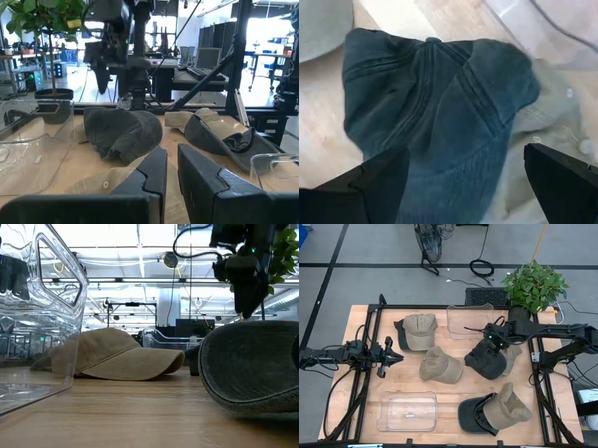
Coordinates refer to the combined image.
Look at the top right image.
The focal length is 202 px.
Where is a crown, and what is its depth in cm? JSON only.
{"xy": [440, 106], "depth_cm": 15.6}
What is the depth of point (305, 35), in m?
0.200
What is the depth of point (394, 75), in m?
0.174
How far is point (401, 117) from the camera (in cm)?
16.8
